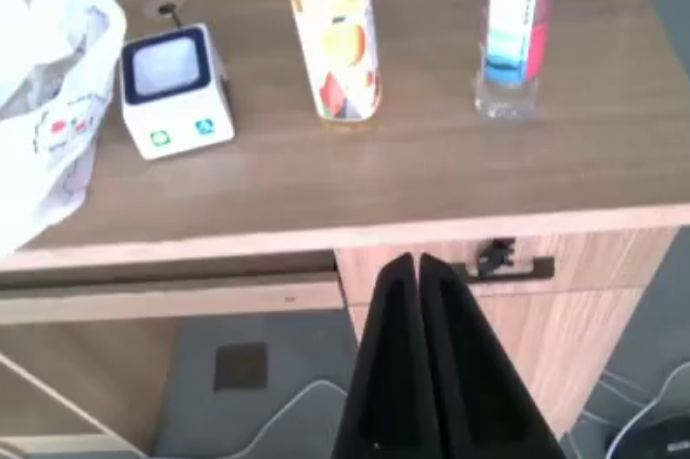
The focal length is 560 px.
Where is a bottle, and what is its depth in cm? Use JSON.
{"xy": [517, 26], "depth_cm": 45.5}
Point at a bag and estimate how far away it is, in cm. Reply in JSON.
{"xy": [18, 77], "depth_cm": 63.5}
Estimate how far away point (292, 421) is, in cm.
117.1
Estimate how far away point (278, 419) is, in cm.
117.6
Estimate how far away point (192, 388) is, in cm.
123.7
